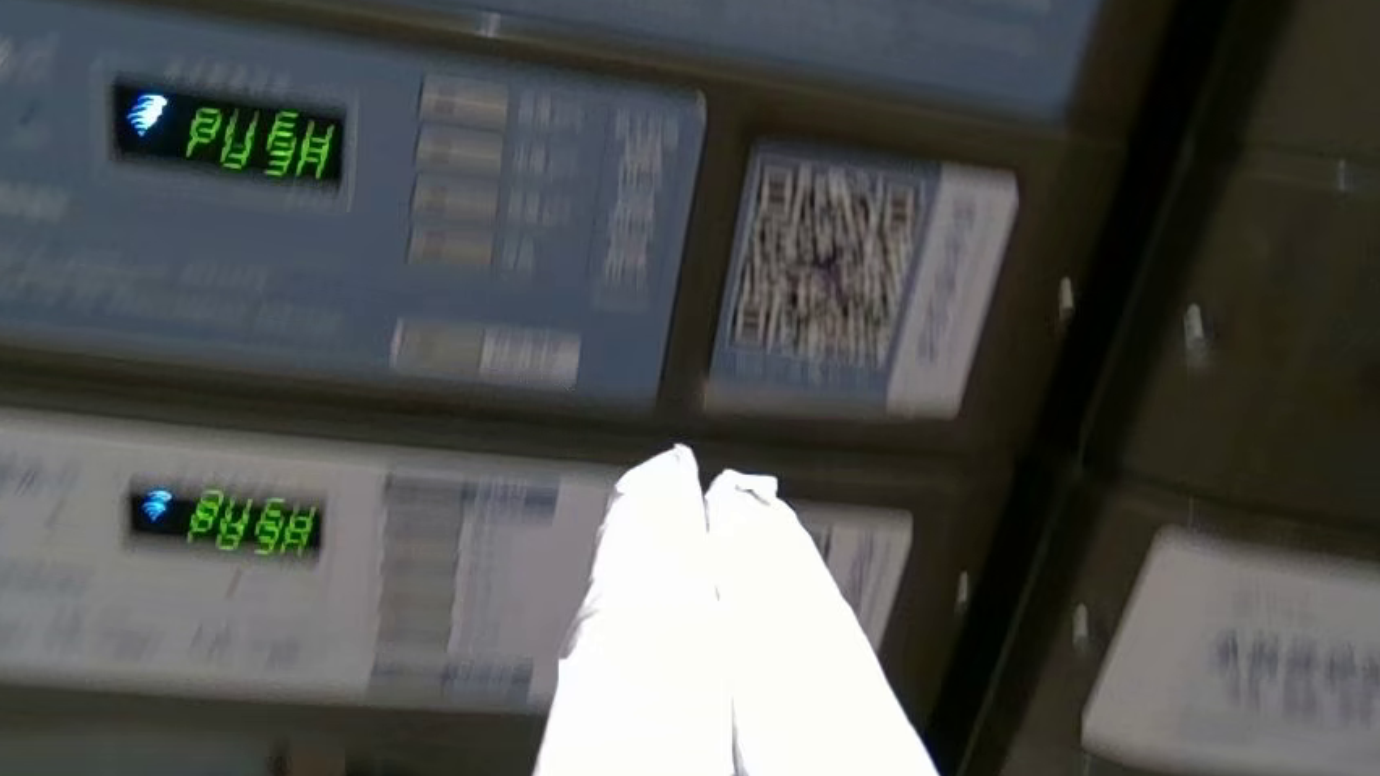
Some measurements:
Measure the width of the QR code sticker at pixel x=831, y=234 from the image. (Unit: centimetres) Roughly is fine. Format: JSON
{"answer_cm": 6}

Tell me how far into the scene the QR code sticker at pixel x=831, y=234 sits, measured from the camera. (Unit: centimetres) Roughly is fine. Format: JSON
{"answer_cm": 37}

